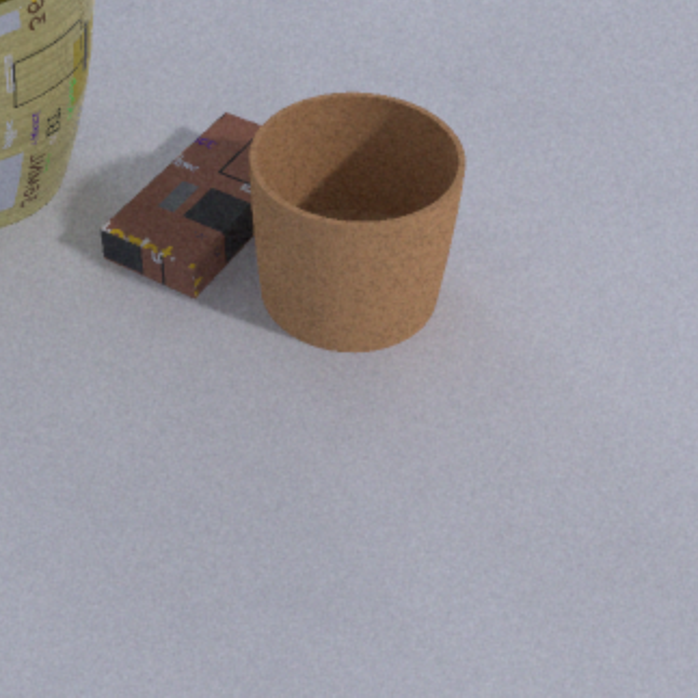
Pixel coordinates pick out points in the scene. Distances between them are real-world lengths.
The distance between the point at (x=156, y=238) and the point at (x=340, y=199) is 0.047 m.
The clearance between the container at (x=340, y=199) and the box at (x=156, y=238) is 0.007 m.
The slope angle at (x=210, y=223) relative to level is 1 degree.
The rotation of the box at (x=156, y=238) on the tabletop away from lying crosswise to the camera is 61 degrees.
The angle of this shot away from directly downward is 43 degrees.
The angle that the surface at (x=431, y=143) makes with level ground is 88 degrees.
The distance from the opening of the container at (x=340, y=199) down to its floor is 0.033 m.
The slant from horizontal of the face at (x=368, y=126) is 88 degrees.
